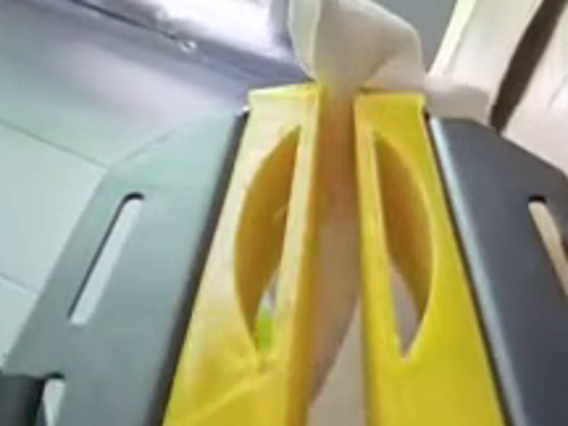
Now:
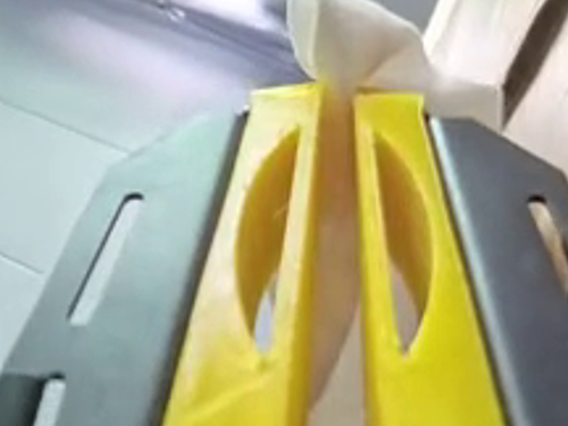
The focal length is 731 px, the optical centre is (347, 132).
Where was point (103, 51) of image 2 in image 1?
[118, 81]
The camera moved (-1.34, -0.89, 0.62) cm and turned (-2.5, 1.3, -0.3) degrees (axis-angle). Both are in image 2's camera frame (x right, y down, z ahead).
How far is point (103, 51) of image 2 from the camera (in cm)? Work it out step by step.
Match in image 1: (118, 81)
Lens distortion: too large to triangulate
Depth ~ 273.6 cm
